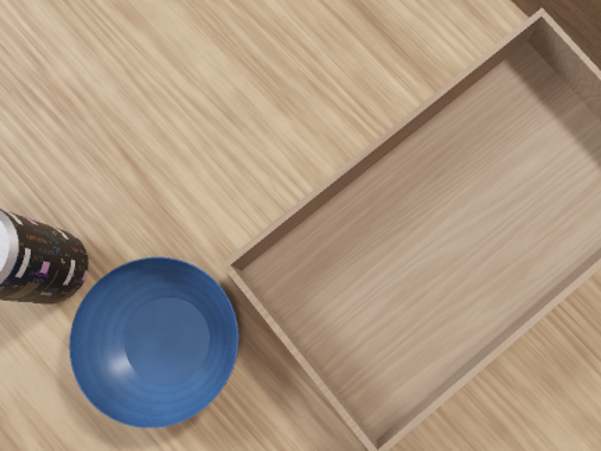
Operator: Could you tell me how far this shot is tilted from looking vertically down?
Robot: 11 degrees
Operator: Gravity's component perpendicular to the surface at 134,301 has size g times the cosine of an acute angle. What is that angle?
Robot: 31 degrees
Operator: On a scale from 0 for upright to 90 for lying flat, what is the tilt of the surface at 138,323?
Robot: 89 degrees
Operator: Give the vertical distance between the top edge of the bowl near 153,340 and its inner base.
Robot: 3.5cm
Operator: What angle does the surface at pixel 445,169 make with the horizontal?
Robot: 0 degrees
